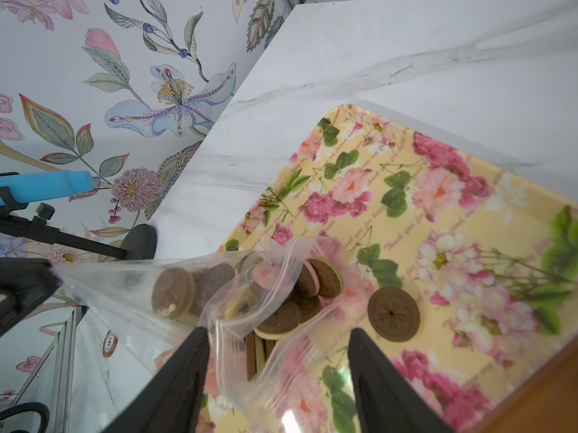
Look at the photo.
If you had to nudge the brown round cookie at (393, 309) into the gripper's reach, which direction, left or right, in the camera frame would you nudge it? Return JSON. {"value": "left"}
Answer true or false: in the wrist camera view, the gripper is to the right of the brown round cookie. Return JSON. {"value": "false"}
